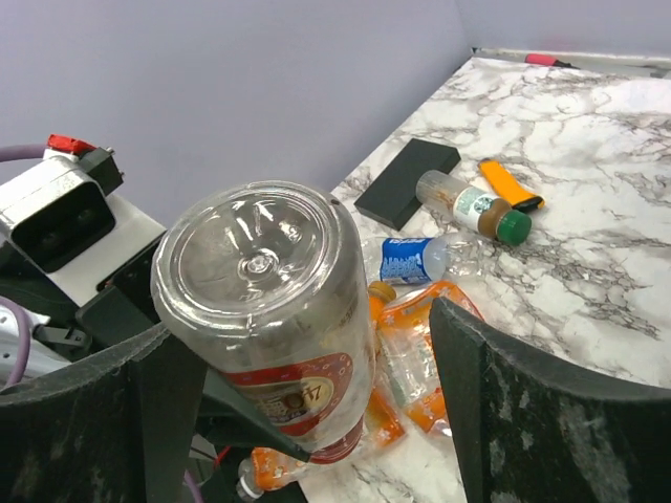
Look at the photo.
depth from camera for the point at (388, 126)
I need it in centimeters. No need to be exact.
84 centimeters
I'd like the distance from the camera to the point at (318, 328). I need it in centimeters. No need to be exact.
10 centimeters
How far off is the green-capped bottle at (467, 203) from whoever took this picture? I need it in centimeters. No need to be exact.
53 centimeters
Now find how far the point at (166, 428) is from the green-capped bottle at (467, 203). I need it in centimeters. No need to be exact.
49 centimeters
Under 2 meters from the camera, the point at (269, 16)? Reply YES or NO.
YES
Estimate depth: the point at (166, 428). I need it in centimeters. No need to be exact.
10 centimeters
